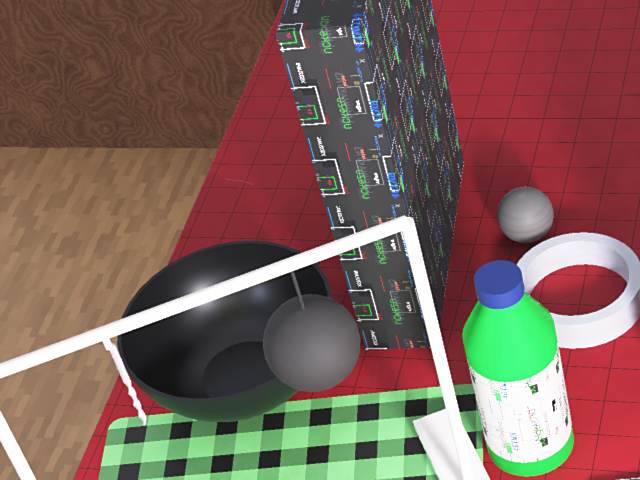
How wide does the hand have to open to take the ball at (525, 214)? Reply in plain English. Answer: Around 0.04 m across.
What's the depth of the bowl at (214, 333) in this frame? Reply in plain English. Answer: 1.26 m.
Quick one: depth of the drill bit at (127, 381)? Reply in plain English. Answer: Somewhere near 0.94 m.
